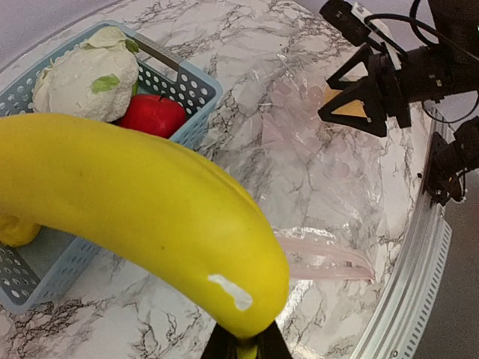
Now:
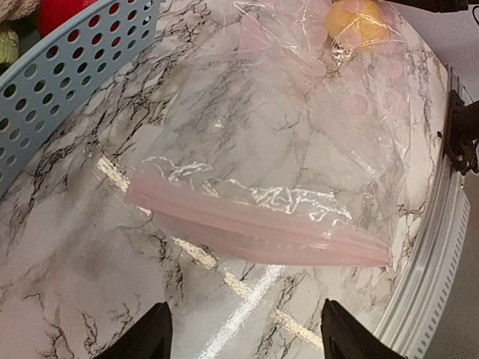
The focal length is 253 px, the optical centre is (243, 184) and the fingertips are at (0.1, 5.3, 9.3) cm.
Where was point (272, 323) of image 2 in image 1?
[289, 318]
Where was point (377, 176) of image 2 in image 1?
[360, 218]
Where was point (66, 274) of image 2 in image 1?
[156, 288]
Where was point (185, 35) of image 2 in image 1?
[223, 127]
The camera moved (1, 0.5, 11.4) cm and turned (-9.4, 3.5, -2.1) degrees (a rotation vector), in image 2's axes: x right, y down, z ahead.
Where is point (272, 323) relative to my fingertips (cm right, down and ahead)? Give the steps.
Same point in image 1: (289, 318)
Lens distortion: too large to triangulate
Depth by eye ~ 17.2 cm
Right of the camera ~ 2.1 cm
Down from the camera ~ 10.5 cm
From the fingertips = (right, down, depth) - fingertips = (2.1, 10.5, 17.2) - (0.1, 5.3, 9.3) = (2.0, 5.2, 7.9) cm
Between the fingers? no
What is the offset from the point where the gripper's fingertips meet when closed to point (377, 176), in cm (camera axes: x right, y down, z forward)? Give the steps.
Same point in image 1: (360, 218)
Lens distortion: significant, but it mostly cancels in the depth
Without the rotation = (360, 218) rotated by (9.4, -3.5, 2.1) degrees = (340, 180)
Shift in x = 340 - 377 = -37 px
Pixels from centre = 340 - 243 = 97 px
Depth = (focal length * move right - pixels from centre * move ahead) / shift = (253 * 1 - 97 * 11.4) / (-37) = (253 - 1105.8) / (-37) = -852.8 / (-37) = 23.0 cm
Right of the camera ~ 13.4 cm
Down from the camera ~ -0.8 cm
From the fingertips = (right, down, depth) - fingertips = (13.4, -0.8, 23.0) - (0.1, 5.3, 9.3) = (13.3, -6.1, 13.7) cm
Between the fingers? no
